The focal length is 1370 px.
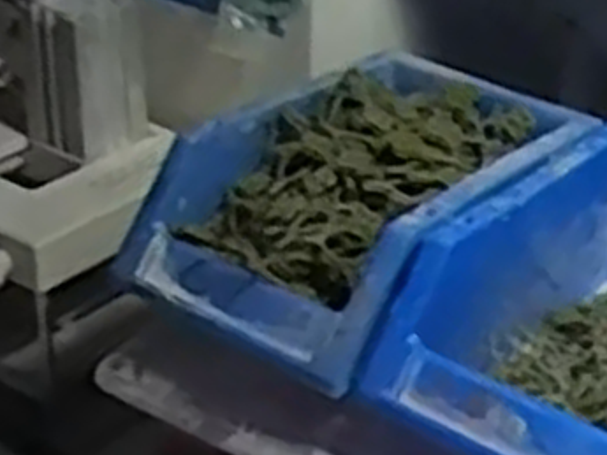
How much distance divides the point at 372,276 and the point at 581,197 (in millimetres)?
110

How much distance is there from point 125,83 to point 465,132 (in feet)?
0.640

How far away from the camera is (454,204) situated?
20.39 inches

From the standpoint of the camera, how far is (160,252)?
0.555 m

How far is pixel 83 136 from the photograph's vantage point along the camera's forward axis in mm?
703

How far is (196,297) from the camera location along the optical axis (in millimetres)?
534

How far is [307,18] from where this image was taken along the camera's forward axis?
662 mm

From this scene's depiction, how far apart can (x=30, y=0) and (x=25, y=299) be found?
15.1 centimetres

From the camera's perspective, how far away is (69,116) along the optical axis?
69.3cm

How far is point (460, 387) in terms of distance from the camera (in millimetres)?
478

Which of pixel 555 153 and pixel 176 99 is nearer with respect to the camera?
pixel 555 153

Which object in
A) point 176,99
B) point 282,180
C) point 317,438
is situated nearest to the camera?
point 317,438

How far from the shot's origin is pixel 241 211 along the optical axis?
0.576 m

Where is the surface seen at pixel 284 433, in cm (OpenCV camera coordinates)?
(-0.7, 7.9, 53.1)

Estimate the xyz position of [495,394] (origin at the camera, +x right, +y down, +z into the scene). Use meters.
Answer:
(0.067, 0.058, 0.472)

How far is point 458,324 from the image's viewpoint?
20.15 inches

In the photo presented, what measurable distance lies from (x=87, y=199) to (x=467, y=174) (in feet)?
0.717

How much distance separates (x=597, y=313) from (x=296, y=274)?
4.86 inches

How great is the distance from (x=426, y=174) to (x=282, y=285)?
75mm

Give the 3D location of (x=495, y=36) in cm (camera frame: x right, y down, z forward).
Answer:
(10.8, -10.8, 76.3)

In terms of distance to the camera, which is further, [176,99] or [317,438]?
[176,99]

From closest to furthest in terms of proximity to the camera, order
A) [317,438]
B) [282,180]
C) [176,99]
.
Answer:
1. [317,438]
2. [282,180]
3. [176,99]
